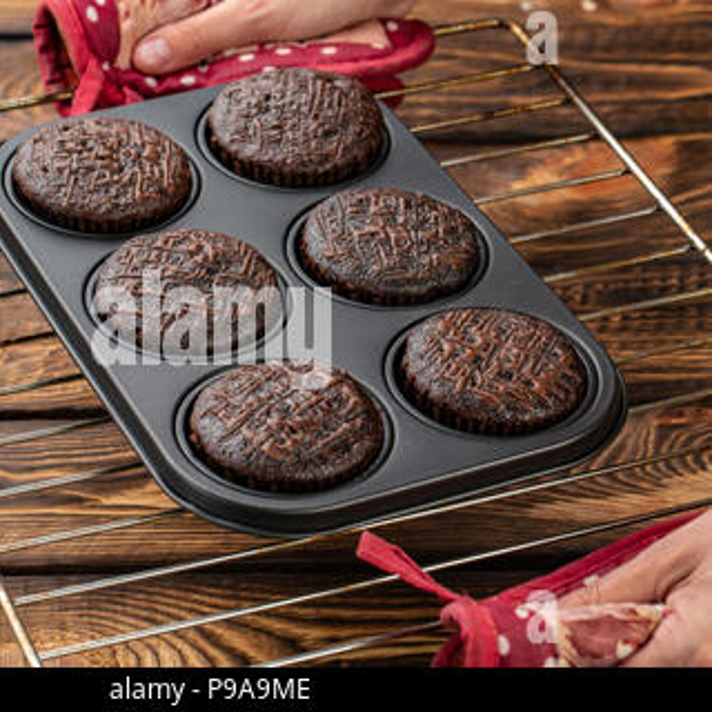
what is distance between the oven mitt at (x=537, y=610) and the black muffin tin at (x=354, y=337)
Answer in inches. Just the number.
5.9

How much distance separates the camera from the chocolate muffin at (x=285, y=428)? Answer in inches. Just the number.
32.7

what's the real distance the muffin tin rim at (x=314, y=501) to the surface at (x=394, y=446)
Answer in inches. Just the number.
1.7

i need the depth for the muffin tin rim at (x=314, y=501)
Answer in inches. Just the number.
31.9

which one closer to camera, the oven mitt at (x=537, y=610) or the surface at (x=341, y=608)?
oven mitt at (x=537, y=610)

